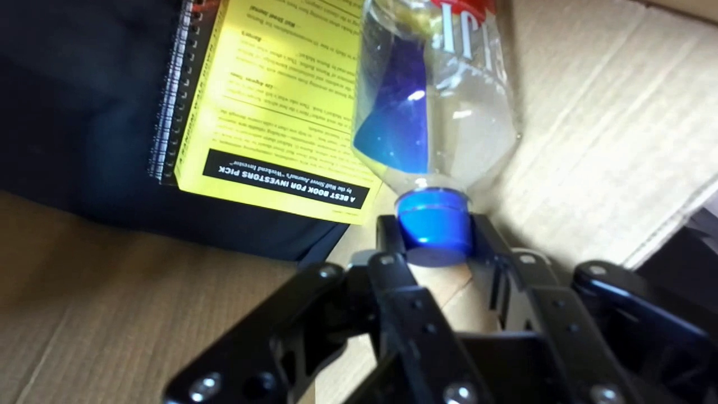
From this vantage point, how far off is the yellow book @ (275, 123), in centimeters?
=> 27.8 cm
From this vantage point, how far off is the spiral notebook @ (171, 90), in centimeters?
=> 25.7 cm
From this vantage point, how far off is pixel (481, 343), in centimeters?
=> 9.4 cm
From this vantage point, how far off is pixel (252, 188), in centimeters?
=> 29.7 cm
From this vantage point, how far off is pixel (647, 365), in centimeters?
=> 10.9 cm
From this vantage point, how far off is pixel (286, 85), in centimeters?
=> 26.7 cm
